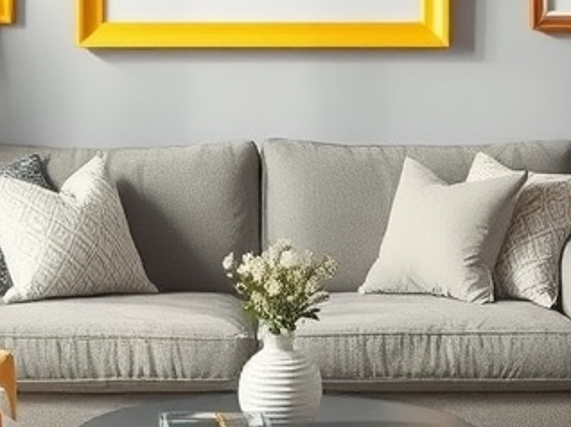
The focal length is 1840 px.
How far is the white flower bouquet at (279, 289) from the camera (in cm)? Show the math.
Edge pixels: (223, 268), (335, 268)
True span ≈ 22.6 cm
Apparent span = 335 − 223 = 112 px
Distance = focal length × true span / apparent span = 1840 × 22.6 / 112 = 371.3 cm
